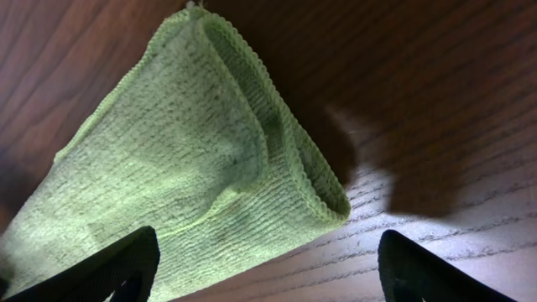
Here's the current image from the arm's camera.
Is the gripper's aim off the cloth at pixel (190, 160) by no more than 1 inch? No.
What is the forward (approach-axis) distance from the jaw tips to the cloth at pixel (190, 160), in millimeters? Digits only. 26
